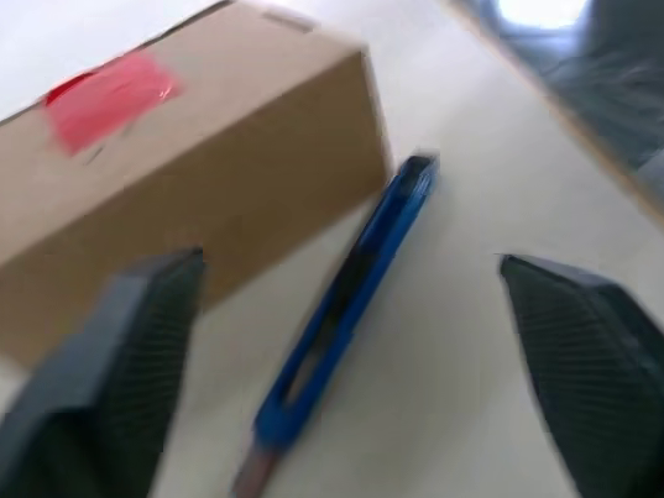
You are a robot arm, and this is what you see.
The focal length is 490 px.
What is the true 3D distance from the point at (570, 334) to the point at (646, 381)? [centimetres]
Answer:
1.6 centimeters
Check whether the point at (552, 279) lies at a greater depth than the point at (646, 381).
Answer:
yes
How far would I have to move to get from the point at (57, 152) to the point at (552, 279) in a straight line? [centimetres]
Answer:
15.7 centimeters
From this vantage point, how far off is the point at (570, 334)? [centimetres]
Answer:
7.7 centimeters
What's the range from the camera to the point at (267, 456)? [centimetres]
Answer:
14.8 centimeters
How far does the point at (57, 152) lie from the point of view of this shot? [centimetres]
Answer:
16.2 centimeters
